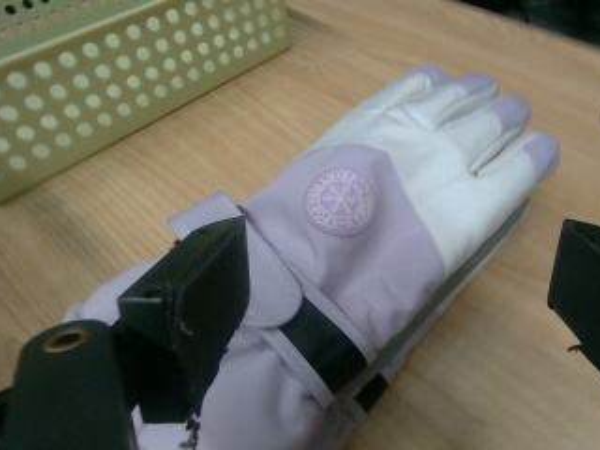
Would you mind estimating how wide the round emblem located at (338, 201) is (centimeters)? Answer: Close to 2.8 cm.
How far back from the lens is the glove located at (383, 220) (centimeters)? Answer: That's 16.9 cm.
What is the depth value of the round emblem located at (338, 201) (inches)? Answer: That's 6.5 in.
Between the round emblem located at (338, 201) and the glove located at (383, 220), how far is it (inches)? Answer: Best guess: 0.8 in.
